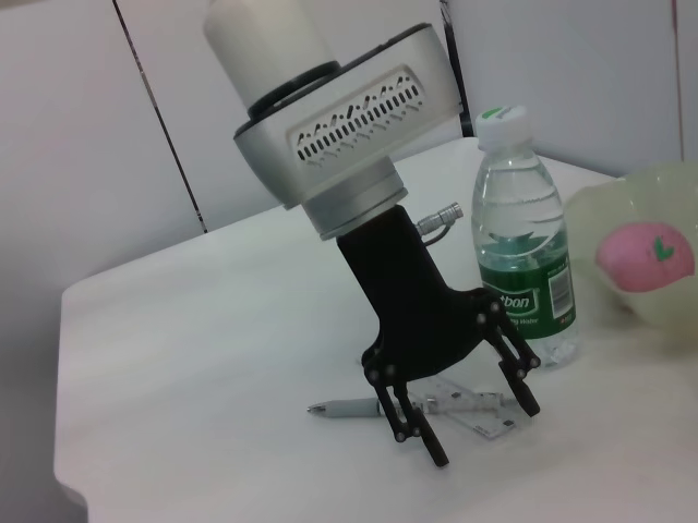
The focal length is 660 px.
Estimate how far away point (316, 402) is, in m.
0.494
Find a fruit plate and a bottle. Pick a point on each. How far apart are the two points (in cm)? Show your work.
Fruit plate: pixel (658, 195), depth ≈ 57.6 cm
Bottle: pixel (519, 231), depth ≈ 41.6 cm
Gap across the image ≈ 16.3 cm
Depth gap = 57.6 − 41.6 = 16.0 cm
Distance = √(gap across the image² + depth gap²) = √(16.3² + 16.0²) = 22.8 cm
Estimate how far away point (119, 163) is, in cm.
85.0
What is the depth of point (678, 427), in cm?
38.6
